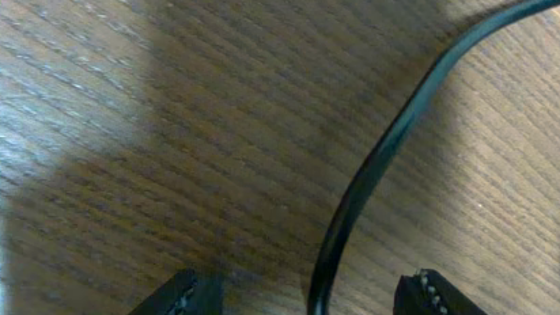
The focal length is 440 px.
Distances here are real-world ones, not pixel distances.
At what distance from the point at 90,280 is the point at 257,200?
3.8 centimetres

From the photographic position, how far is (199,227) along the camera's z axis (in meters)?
0.099

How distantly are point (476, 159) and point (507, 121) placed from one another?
0.61 inches

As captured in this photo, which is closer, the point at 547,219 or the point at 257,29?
the point at 257,29

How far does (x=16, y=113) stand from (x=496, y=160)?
4.68 inches

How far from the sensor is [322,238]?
0.109 m

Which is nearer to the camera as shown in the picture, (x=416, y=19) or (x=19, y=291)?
(x=19, y=291)

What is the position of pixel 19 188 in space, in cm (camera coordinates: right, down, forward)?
(-4.9, 0.6, 8.7)

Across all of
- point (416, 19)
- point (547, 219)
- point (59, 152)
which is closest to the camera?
point (59, 152)

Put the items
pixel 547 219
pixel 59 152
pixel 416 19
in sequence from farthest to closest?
pixel 547 219, pixel 416 19, pixel 59 152

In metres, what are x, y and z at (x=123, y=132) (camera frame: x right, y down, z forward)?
(-0.032, -0.005, 0.092)

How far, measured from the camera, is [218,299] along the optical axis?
0.081 m

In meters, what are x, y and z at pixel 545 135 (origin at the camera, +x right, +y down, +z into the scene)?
(0.081, -0.007, 0.129)

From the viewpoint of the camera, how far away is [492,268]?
128 mm

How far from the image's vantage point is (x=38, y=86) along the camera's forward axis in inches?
3.39

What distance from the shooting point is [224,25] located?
95 mm

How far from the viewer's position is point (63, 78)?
0.087 meters

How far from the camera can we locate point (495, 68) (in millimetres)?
120

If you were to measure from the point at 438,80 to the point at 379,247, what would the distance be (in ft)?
0.153

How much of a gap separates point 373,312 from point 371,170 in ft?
0.125

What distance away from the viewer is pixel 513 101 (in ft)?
0.404

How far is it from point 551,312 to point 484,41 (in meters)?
0.091

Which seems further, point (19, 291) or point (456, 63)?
point (456, 63)
